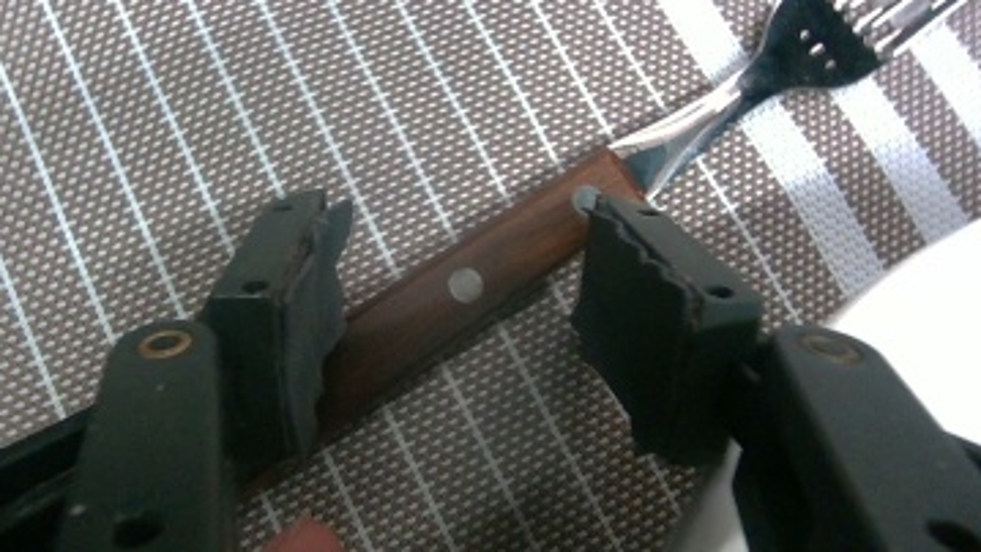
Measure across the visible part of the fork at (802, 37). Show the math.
Physical size ≈ 2.1 cm
Edges: (779, 2), (833, 85)
Size in the image = sqrt((833 - 779)^2 + (85 - 2)^2) = 99 px
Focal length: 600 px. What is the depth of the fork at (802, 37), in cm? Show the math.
Distance from the camera = focal length * physical size / size in the image = 600 * 2.1 / 99 = 12.7 cm
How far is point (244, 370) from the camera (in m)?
0.070
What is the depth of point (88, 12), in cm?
11.7
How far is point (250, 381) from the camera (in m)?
0.070
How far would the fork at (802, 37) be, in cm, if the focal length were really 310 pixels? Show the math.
Distance from the camera = focal length * physical size / size in the image = 310 * 2.1 / 99 = 6.6 cm
